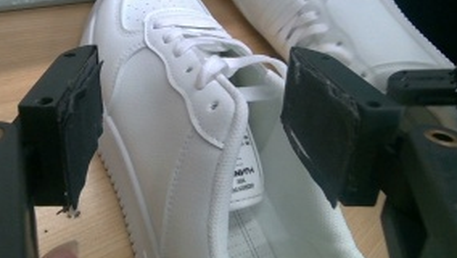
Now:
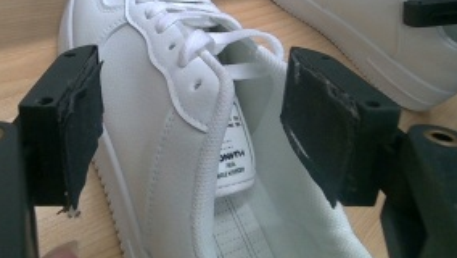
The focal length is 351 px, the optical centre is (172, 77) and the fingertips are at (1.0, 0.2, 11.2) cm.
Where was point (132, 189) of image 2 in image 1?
[150, 201]
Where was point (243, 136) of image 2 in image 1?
[253, 154]
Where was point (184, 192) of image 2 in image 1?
[201, 204]
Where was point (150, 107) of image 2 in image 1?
[170, 125]
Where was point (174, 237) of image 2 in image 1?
[191, 246]
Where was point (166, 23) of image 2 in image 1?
[183, 48]
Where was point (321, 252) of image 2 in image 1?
out of view
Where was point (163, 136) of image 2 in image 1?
[182, 152]
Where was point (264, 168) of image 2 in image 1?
[272, 185]
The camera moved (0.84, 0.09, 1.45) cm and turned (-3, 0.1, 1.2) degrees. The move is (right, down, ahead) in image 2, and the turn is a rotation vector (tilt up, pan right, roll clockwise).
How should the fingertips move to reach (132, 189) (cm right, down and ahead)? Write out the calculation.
Same point in image 1: (150, 201)
Lens distortion: small
Without the rotation = (150, 201) rotated by (3, -0.1, -1.2) degrees = (152, 181)
Shift in x = 152 - 132 = 20 px
Pixels from centre = 152 - 172 = -20 px
Depth = (focal length · move right - pixels from centre · move ahead) / shift = (351 · 0.84 - (-20) · 1.45) / 20 = (294.84 - (-29)) / 20 = 323.84 / 20 = 16.2 cm
Right of the camera = (x - centre x) · depth / focal length = (132 - 172) · 16.2 / 351 = -1.8 cm
Down from the camera = (y - centre y) · depth / focal length = (189 - 77) · 16.2 / 351 = 5.2 cm
From the fingertips = (right, down, depth) - fingertips = (-1.8, 5.2, 16.2) - (1.0, 0.2, 11.2) = (-2.8, 5.0, 5.0) cm
Between the fingers? no
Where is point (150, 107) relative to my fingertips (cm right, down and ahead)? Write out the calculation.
Same point in image 1: (170, 125)
Lens distortion: small
Without the rotation = (170, 125) rotated by (3, -0.1, -1.2) degrees = (170, 106)
Shift in x = 170 - 150 = 20 px
Pixels from centre = 170 - 172 = -2 px
Depth = (focal length · move right - pixels from centre · move ahead) / shift = (351 · 0.84 - (-2) · 1.45) / 20 = (294.84 - (-2.9)) / 20 = 297.74 / 20 = 14.9 cm
Right of the camera = (x - centre x) · depth / focal length = (150 - 172) · 14.9 / 351 = -0.9 cm
Down from the camera = (y - centre y) · depth / focal length = (107 - 77) · 14.9 / 351 = 1.3 cm
From the fingertips = (right, down, depth) - fingertips = (-0.9, 1.3, 14.9) - (1.0, 0.2, 11.2) = (-1.9, 1.1, 3.7) cm
Between the fingers? no
